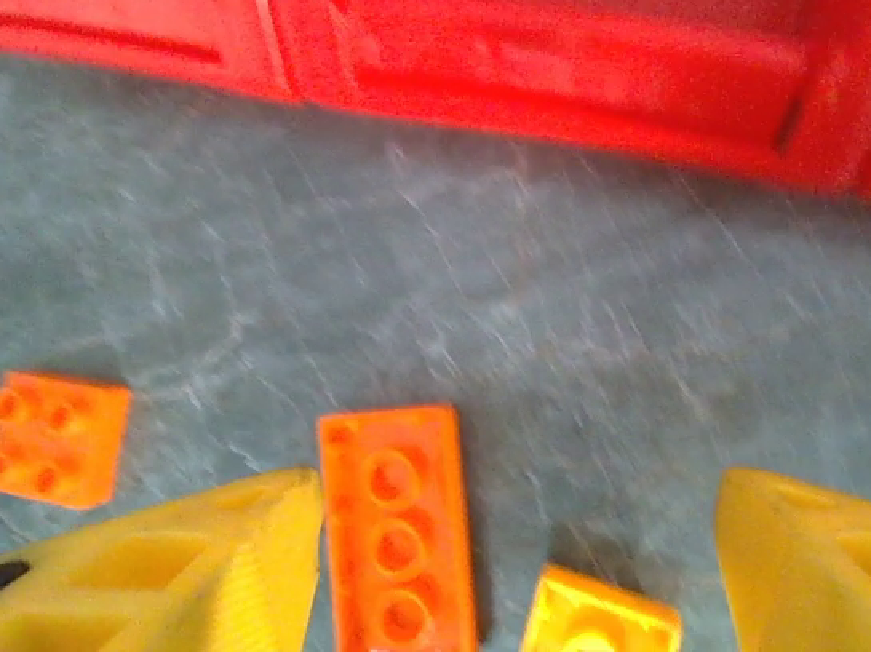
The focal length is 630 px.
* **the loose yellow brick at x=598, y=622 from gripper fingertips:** 64 mm
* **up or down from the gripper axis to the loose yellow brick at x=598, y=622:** down
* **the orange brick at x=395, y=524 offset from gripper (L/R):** 29 mm to the left
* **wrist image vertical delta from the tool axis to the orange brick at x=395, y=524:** 46 mm down
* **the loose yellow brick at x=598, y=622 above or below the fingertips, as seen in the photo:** below
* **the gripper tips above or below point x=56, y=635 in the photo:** above
